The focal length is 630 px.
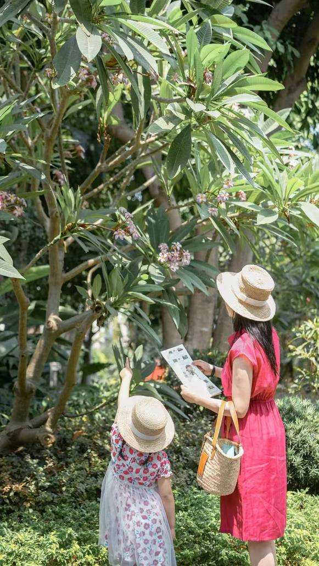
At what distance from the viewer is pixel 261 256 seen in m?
6.92

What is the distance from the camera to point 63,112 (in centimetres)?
310

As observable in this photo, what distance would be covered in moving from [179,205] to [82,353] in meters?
5.37

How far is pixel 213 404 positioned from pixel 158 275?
1143mm

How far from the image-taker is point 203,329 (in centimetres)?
546

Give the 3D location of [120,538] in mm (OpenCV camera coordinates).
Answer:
(-153, 1003, 2457)

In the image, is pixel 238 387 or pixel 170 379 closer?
pixel 238 387

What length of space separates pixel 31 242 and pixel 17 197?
280 centimetres

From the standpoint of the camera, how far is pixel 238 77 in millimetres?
2645

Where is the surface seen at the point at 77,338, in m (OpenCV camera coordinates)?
(-0.46, 0.31, 3.49)

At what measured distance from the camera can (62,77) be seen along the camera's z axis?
88.6 inches

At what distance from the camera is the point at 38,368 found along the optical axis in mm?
3939

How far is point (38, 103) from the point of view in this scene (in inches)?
219

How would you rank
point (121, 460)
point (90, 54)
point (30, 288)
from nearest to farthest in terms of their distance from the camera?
point (90, 54)
point (121, 460)
point (30, 288)

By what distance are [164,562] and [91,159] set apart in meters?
4.85

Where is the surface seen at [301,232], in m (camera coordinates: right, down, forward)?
(0.83, -0.30, 3.65)

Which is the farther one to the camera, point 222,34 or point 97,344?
point 97,344

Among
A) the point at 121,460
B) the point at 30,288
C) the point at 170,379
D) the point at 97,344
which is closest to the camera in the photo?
the point at 121,460

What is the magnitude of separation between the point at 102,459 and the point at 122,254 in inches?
52.7

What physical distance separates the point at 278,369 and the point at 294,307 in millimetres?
4646

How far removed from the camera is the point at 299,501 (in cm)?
361

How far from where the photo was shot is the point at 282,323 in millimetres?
6973

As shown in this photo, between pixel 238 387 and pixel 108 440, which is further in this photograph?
pixel 108 440
